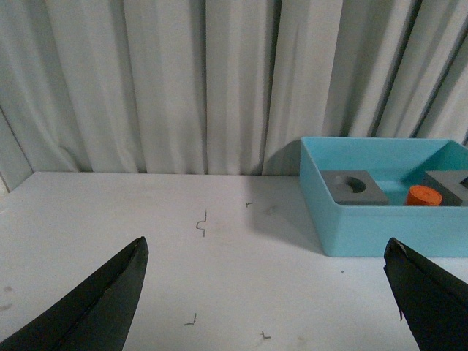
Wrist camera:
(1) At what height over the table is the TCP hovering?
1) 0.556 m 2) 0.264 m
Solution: 2
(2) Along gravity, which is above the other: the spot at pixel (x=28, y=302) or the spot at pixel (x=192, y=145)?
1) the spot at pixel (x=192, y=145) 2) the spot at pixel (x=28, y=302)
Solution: 1
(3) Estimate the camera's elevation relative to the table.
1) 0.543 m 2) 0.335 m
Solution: 2
